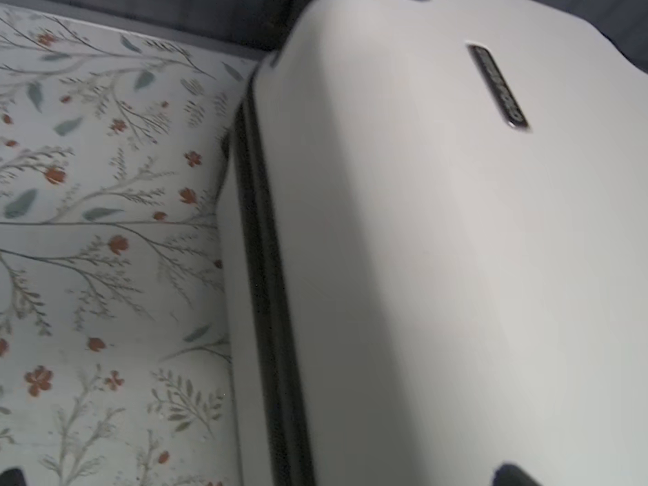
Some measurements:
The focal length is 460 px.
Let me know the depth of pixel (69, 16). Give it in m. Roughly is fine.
0.42 metres
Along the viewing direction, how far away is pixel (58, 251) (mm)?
313 millimetres
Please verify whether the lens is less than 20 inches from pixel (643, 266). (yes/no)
Yes
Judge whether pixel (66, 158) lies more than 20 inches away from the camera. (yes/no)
No
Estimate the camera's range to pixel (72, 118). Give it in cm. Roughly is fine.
37 centimetres
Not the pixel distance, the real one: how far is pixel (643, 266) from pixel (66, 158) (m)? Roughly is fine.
0.37 metres
